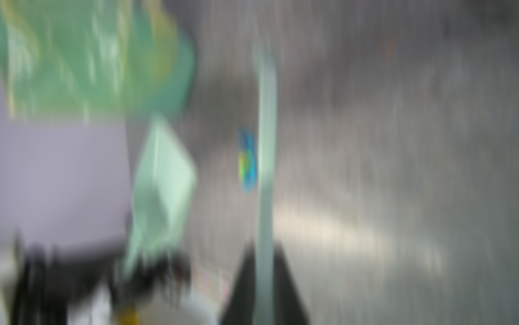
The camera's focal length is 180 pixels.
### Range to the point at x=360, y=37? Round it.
The depth is 24cm.

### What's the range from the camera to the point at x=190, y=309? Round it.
52cm, roughly.

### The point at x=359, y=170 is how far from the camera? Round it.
Approximately 25cm.

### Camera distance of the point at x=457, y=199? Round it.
Roughly 20cm.

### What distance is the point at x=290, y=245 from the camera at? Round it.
32cm from the camera.

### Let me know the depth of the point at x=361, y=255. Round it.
The point at x=361, y=255 sits about 26cm away.

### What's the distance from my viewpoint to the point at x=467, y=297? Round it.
Close to 20cm.

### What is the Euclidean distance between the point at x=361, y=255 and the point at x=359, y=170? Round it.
approx 12cm

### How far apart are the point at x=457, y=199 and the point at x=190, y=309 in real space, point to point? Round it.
roughly 65cm

